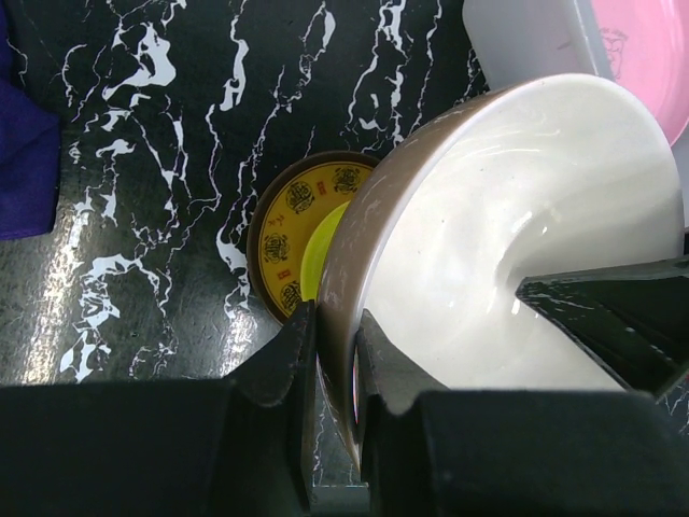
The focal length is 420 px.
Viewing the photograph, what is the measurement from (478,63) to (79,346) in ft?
1.29

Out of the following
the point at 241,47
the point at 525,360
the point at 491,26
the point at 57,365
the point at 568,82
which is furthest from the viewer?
the point at 491,26

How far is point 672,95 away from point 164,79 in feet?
1.51

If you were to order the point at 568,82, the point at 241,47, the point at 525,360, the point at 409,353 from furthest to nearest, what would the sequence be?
the point at 241,47
the point at 525,360
the point at 409,353
the point at 568,82

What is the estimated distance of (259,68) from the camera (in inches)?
11.95

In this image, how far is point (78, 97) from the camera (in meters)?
0.26

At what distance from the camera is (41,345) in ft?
0.88

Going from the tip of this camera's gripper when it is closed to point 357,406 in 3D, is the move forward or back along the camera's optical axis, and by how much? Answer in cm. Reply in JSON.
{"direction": "back", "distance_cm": 3.1}

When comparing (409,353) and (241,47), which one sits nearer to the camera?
(409,353)

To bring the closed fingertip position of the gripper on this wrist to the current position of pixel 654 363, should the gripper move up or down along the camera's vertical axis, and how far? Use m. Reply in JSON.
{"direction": "down", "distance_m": 0.026}

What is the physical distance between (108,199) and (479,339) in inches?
9.75

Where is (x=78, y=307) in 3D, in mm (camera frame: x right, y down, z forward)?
(-176, 30, 274)

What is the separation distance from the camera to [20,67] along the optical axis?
0.821 feet

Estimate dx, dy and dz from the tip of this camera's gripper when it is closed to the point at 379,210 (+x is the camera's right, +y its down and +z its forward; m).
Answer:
(0.011, -0.034, -0.029)

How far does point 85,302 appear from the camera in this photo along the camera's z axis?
0.902ft

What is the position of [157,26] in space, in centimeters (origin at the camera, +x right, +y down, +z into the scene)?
(-12.5, -15.7, 27.6)

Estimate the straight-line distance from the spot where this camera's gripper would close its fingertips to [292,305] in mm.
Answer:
179

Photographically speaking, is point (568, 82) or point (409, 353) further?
point (409, 353)

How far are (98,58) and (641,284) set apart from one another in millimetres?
332

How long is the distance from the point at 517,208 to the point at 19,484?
214 mm

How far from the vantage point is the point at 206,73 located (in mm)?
290

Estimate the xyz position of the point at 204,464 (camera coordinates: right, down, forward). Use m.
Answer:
(-0.012, 0.018, 0.036)

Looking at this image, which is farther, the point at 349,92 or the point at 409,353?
the point at 349,92

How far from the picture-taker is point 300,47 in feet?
1.03

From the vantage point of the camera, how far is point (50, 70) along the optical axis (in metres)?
0.26

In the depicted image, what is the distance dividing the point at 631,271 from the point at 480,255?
67 millimetres

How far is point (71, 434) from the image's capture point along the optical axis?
0.03 meters
